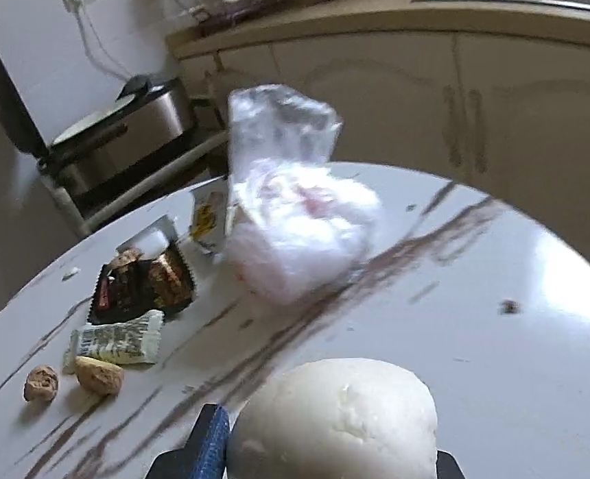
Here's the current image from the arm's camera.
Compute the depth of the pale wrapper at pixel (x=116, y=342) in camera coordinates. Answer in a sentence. From where the picture was taken, the pale wrapper at pixel (x=116, y=342) is about 10.5 inches away.
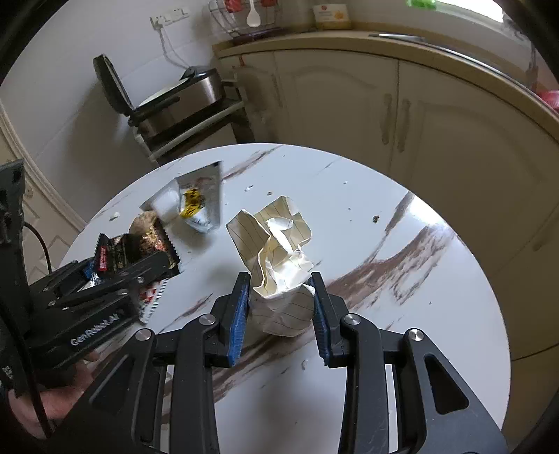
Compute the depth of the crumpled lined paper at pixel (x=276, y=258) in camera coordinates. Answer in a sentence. From where the picture was taken, the crumpled lined paper at pixel (x=276, y=258) is about 4.9 inches away.
